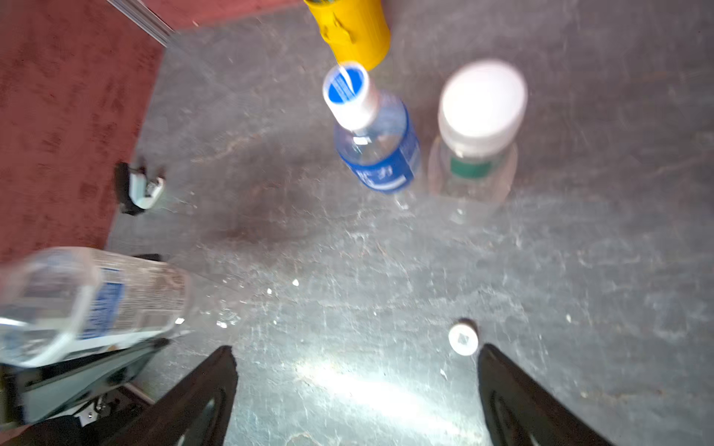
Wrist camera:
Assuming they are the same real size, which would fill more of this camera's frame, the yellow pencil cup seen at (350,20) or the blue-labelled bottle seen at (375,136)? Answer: The blue-labelled bottle
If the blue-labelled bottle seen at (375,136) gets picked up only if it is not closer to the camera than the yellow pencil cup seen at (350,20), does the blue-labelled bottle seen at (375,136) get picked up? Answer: No
